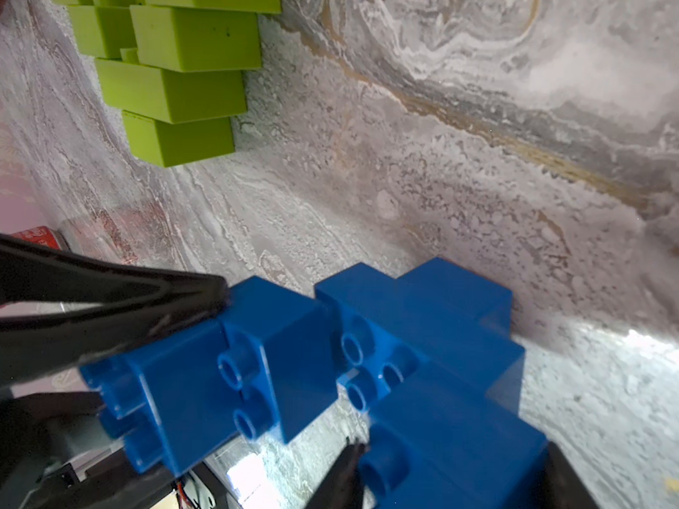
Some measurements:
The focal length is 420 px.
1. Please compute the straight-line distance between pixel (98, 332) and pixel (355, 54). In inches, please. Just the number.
4.0
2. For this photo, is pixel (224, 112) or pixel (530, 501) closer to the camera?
pixel (530, 501)
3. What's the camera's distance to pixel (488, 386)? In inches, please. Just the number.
3.6
